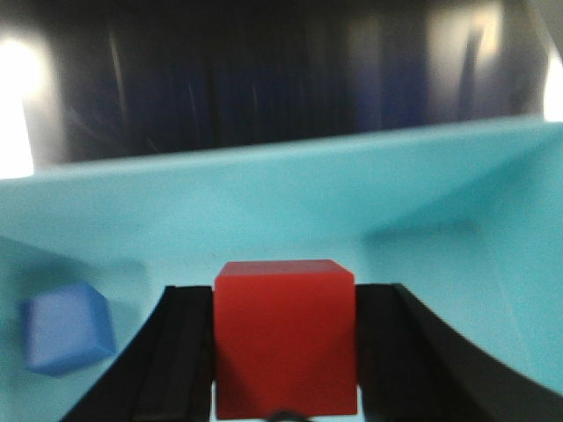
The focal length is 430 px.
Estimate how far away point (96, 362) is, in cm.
25.2
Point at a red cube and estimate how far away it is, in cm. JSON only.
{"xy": [286, 339], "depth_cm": 10.2}
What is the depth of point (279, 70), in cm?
35.8
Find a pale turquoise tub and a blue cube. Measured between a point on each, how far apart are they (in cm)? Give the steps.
Pale turquoise tub: at (264, 202), depth ≈ 24.2 cm
Blue cube: at (66, 328), depth ≈ 23.2 cm
Gap in the image plane ≈ 12.4 cm
Depth gap = 24.2 − 23.2 = 1.0 cm
Total distance = √(gap in the image plane² + depth gap²) = √(12.4² + 1.0²) = 12.4 cm
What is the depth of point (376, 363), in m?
0.083
